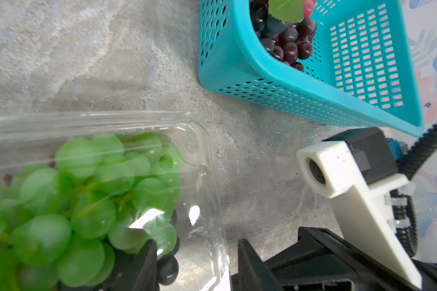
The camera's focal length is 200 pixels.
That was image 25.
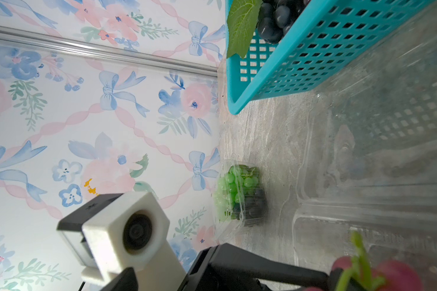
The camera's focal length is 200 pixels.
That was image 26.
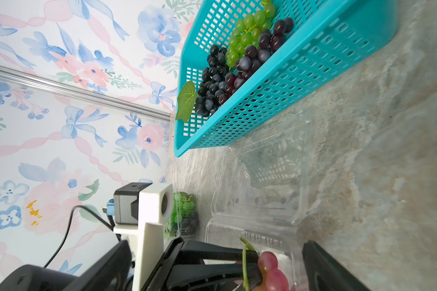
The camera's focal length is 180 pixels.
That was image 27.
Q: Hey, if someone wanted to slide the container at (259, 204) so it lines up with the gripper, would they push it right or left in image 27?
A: left
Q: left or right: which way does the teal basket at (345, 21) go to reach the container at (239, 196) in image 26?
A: left
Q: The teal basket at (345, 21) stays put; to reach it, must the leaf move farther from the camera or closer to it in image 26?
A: closer
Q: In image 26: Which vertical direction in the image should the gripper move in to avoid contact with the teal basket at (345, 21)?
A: down
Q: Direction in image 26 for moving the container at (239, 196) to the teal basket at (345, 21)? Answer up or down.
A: up
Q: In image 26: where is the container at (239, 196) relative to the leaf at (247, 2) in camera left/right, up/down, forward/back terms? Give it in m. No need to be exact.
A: 0.01 meters to the left, 0.24 meters down and 0.17 meters forward
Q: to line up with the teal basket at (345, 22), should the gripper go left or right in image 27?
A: right
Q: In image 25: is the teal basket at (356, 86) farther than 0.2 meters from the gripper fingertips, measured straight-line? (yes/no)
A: yes
